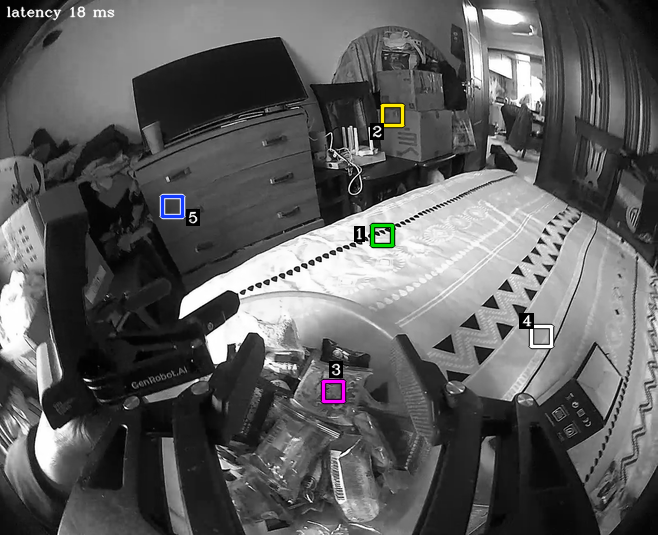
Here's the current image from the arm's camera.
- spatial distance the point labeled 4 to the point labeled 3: 41.2 cm.
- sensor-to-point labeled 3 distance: 25.0 cm.
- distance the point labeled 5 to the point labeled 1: 83.3 cm.
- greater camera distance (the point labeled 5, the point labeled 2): The point labeled 2.
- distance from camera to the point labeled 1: 60.0 cm.
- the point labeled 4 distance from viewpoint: 34.2 cm.
